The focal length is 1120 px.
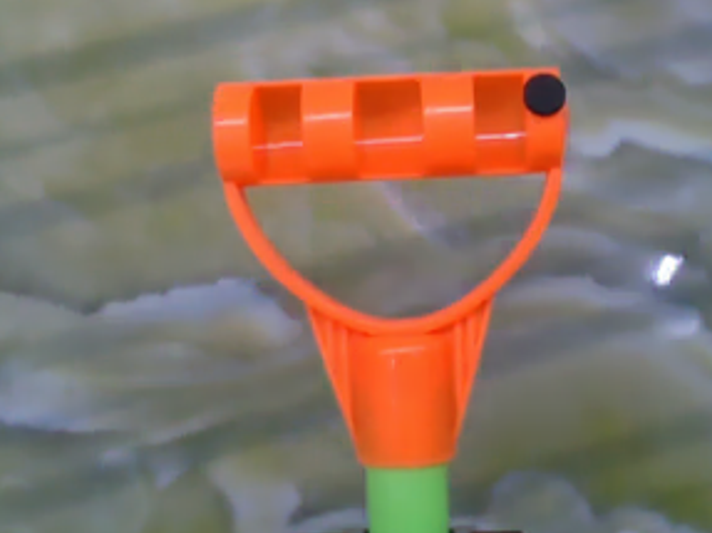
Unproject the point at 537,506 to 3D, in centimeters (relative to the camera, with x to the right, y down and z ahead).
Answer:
(5.7, 7.6, 35.3)

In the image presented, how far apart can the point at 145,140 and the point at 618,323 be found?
0.158 metres

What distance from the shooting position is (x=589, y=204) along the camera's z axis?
0.354 metres

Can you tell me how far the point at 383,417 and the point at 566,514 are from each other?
22.0 centimetres

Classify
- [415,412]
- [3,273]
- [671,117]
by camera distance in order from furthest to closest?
1. [671,117]
2. [3,273]
3. [415,412]

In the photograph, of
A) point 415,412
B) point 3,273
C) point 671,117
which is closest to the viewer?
point 415,412

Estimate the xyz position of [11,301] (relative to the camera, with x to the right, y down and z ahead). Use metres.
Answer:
(-0.100, 0.010, 0.335)

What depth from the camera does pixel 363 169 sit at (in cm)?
15.6

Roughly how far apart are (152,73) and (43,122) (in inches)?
1.36

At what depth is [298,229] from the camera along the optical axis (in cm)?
34.4

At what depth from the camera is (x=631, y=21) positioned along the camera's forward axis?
0.354m

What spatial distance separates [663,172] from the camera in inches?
14.04

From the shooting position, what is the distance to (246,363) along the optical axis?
343 mm

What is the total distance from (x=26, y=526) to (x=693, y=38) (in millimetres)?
255

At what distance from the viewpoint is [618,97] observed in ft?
1.163

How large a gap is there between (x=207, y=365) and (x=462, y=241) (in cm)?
8.7

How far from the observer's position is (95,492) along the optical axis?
0.338 meters

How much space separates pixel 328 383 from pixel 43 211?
0.323 ft

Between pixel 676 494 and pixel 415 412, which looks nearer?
pixel 415 412

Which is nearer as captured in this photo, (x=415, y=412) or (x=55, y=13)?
(x=415, y=412)

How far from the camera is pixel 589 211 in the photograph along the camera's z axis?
35.4 centimetres

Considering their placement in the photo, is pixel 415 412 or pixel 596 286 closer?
pixel 415 412

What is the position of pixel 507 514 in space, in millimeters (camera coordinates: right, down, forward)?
(48, 78, 352)
